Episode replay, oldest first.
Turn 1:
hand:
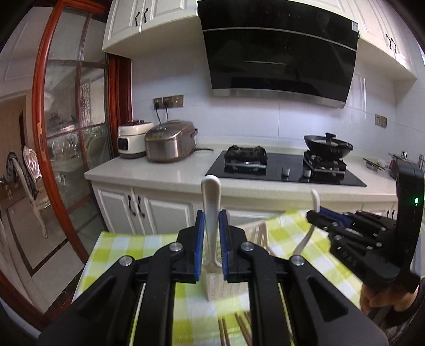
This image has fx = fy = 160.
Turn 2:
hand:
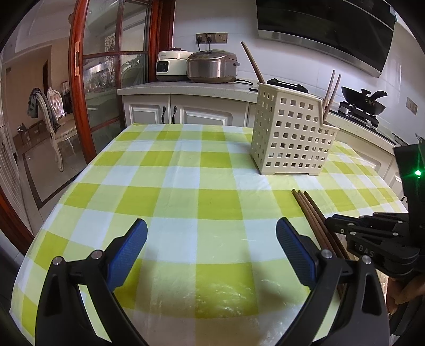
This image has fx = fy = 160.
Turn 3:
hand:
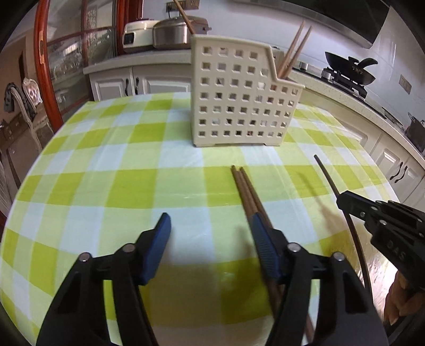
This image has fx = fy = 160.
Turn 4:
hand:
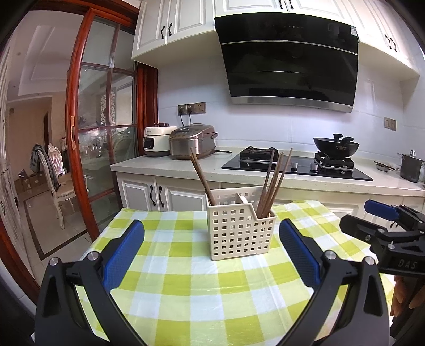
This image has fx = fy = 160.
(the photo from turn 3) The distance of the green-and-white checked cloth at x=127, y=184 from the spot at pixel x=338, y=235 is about 26.1 cm.
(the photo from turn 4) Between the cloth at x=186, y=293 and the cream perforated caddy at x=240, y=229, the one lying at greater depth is the cream perforated caddy.
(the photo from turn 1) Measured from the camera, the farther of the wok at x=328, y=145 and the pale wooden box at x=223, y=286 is the wok.
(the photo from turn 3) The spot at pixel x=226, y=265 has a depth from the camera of 12.5 cm.
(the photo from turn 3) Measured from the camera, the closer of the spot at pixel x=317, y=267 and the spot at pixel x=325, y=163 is the spot at pixel x=317, y=267.
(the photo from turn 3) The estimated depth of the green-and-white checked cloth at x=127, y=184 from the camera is 17.5 cm.
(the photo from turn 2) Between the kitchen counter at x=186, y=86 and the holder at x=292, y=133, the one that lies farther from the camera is the kitchen counter.
